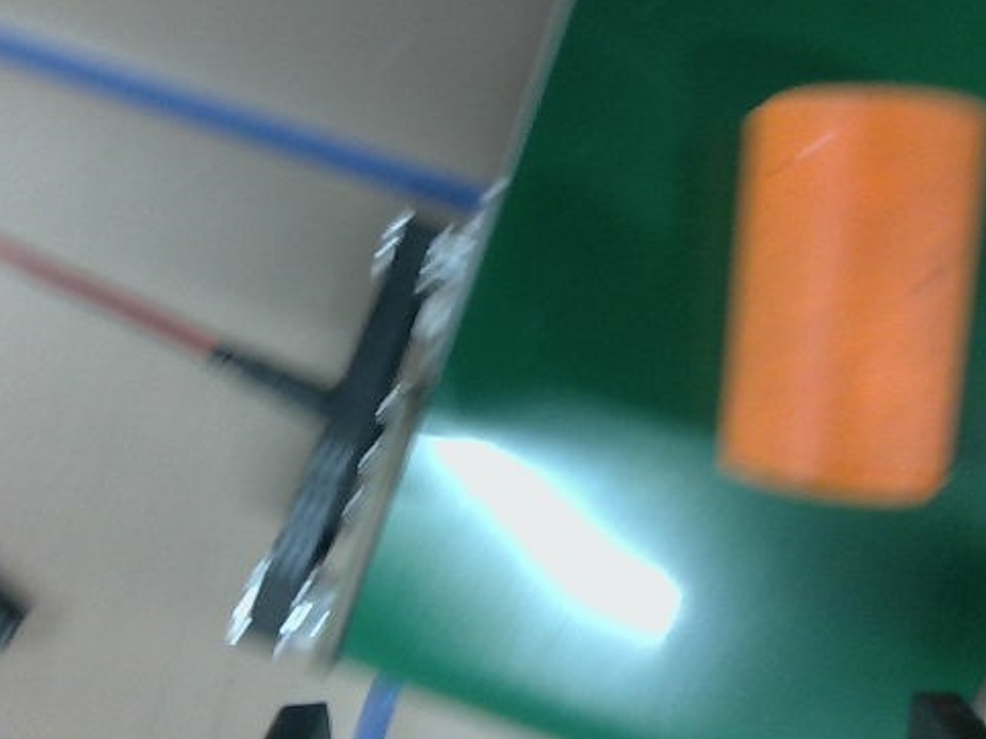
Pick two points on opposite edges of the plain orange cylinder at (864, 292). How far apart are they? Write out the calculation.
Actual span: about 5.3 cm
Edges: (731, 278), (970, 304)
Span in pixels = sqrt((970 - 731)^2 + (304 - 278)^2) = 240 px
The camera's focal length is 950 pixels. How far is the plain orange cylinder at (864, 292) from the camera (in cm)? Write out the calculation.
Distance = focal length * actual span / span in pixels = 950 * 5.3 / 240 = 21.0 cm
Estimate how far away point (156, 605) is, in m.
0.32
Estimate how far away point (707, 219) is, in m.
0.22
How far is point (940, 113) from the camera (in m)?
0.19
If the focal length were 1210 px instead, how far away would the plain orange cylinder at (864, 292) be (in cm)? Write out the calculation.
Distance = focal length * actual span / span in pixels = 1210 * 5.3 / 240 = 26.7 cm
